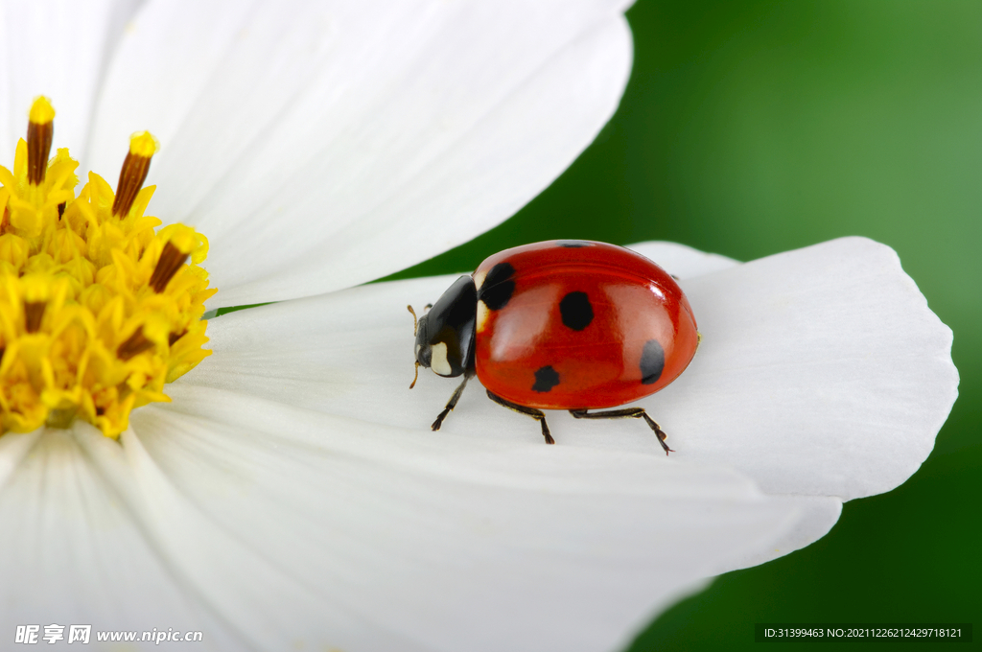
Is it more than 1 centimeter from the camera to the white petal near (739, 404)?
yes
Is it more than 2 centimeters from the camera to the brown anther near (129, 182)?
yes
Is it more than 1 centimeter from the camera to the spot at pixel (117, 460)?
yes
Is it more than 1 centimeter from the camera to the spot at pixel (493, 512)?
yes
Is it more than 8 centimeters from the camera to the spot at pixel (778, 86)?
no
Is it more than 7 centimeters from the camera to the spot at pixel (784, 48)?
no
